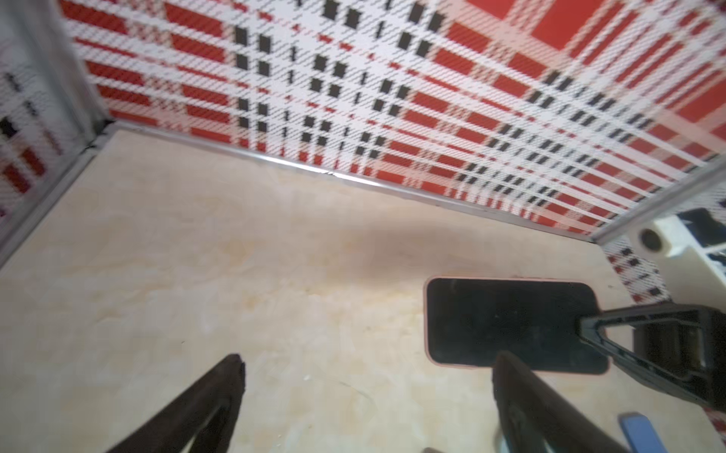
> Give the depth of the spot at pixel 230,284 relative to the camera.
33.2 centimetres.
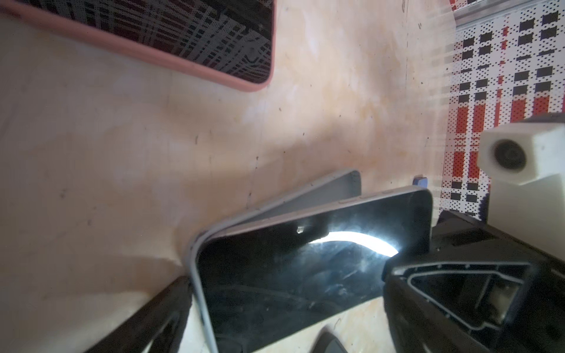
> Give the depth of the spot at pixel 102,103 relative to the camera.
7.3 centimetres.
